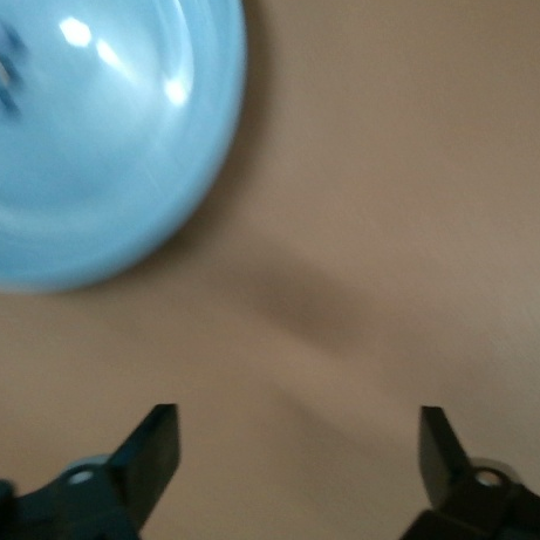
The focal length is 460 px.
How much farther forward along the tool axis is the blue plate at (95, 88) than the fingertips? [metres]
About 0.05 m

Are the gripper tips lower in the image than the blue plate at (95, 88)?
Yes

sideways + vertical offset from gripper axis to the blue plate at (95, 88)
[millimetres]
Left 92 mm, up 136 mm

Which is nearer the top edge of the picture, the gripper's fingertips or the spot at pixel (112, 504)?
The gripper's fingertips

